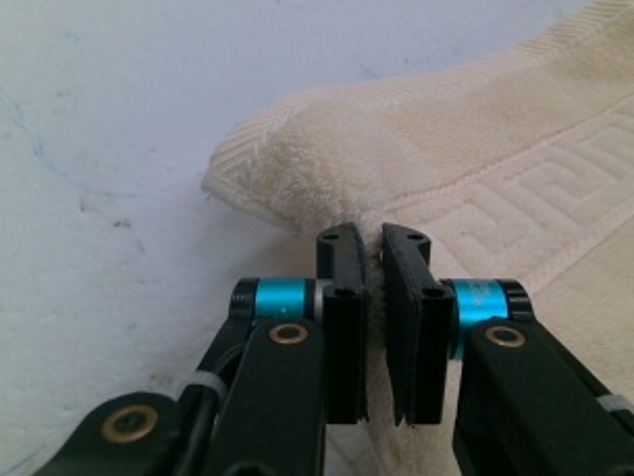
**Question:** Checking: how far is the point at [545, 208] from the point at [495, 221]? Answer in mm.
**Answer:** 24 mm

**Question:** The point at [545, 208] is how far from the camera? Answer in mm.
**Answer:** 173 mm

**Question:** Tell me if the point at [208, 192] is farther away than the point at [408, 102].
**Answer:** No

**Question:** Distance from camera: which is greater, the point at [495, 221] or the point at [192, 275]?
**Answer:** The point at [495, 221]

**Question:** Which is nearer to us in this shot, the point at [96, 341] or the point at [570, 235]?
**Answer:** The point at [96, 341]

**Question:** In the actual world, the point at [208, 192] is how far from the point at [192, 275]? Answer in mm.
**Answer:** 31 mm

